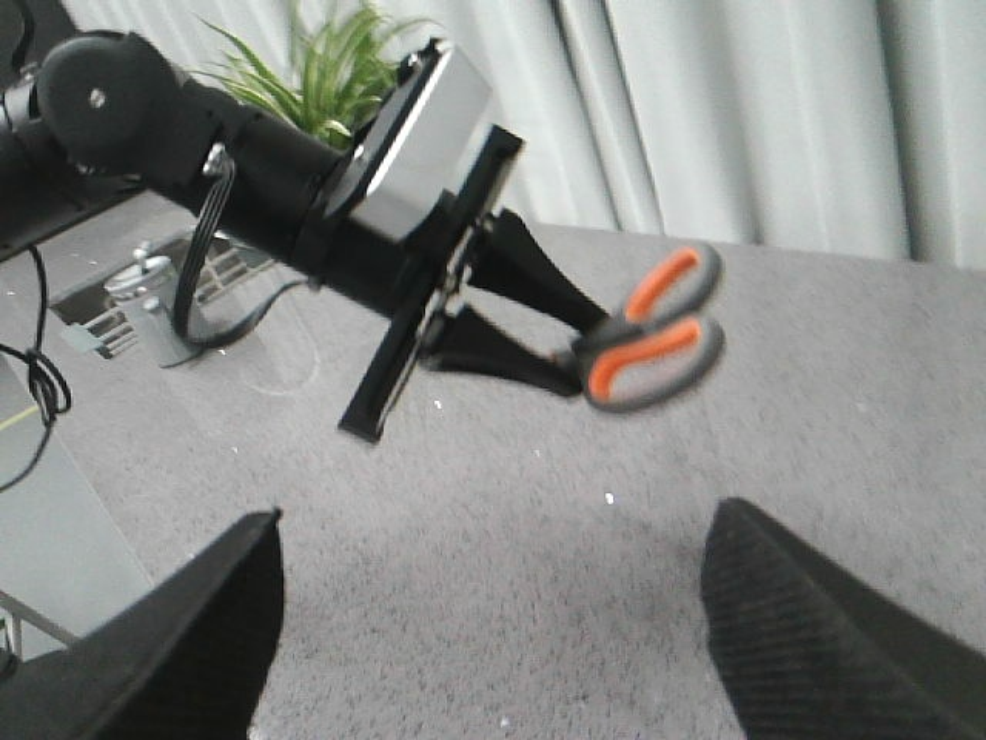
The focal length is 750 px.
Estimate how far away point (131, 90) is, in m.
0.295
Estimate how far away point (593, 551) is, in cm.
49.9
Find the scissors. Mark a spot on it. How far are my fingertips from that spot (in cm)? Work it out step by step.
Where the fingertips would meet: pixel (503, 558), depth: about 11.7 cm
Scissors: pixel (658, 322), depth: about 32.4 cm
Ahead = object depth - fingertip depth = 32.4 - 11.7 = 20.7 cm
Right of the fingertips: about 6.8 cm
Down from the fingertips: about -4.5 cm
Straight-line distance = sqrt(ahead^2 + right^2 + down^2) = sqrt(20.7^2 + 6.8^2 + (-4.5)^2) = 22.2 cm
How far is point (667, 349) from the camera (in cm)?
30.7
